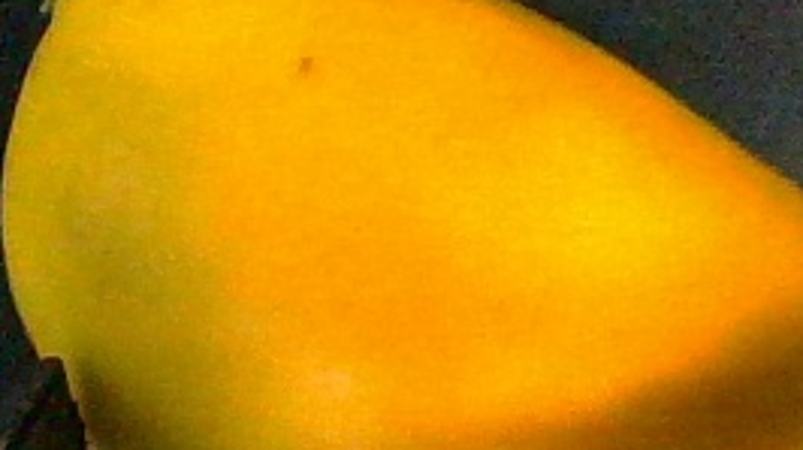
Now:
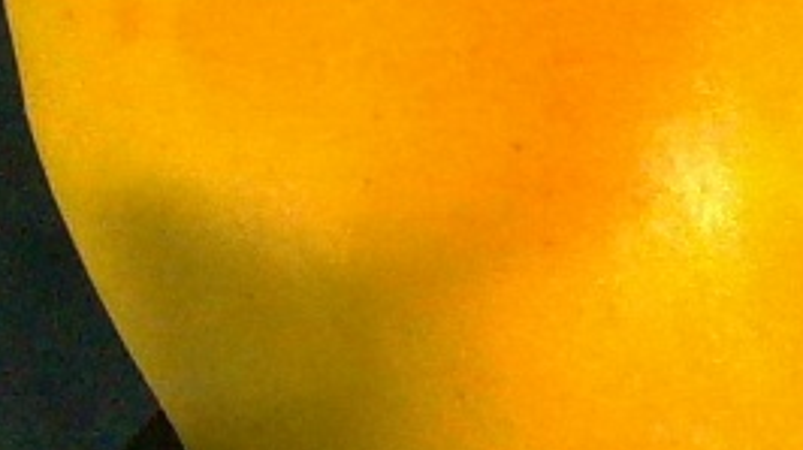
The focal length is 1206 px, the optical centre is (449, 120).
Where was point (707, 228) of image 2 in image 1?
moved
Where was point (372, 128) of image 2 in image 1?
moved
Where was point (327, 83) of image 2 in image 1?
moved
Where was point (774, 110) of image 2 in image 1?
moved
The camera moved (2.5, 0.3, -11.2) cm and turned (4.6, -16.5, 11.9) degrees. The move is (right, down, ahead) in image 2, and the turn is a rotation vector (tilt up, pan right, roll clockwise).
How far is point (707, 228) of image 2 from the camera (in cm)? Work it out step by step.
Same point in image 1: it moved, so can't triangulate
Depth by eye ~ 6.6 cm
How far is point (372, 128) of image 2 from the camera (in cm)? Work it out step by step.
Same point in image 1: it moved, so can't triangulate
Depth by eye ~ 6.6 cm
